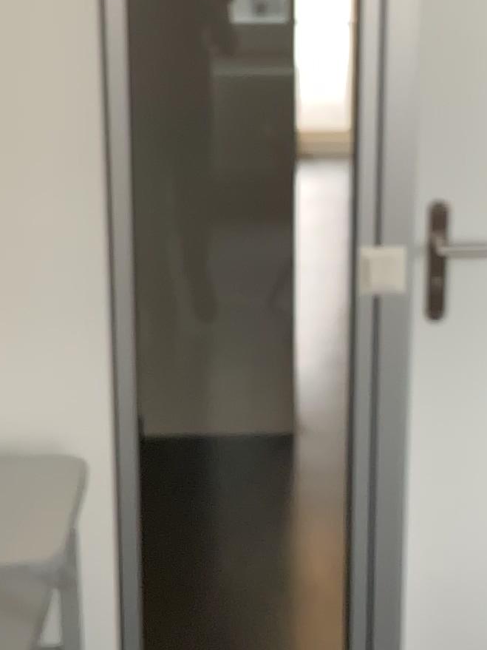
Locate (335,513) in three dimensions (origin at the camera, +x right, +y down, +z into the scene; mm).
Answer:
(255, 519, 3391)

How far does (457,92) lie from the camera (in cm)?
208

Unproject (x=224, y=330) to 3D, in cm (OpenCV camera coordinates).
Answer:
(-6, 2, 385)

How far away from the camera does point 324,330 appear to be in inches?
166

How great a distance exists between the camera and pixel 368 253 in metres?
2.13

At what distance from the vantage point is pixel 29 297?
213cm

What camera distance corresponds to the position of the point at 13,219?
208 cm

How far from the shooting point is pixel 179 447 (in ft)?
12.6

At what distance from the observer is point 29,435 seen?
2.20 m

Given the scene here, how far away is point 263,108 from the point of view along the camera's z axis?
3613mm

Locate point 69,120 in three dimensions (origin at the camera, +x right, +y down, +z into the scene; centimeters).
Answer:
(-30, -35, 204)

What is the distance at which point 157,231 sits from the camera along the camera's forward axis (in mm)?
3774
